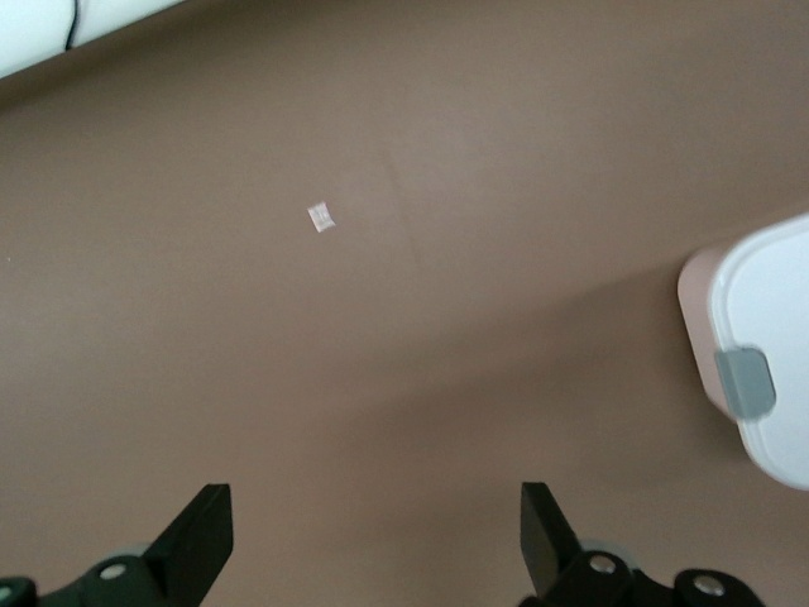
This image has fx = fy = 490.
In the direction the fingers point, how far is the box near (771, 316) ahead of the jaws, in mm? Answer: 248
How far should you strafe to line up with the box near (771, 316), in mm? Answer: right 315
Which vertical way does the arm shift, in its camera's picture, to aim straight at the box near (771, 316)? Answer: up
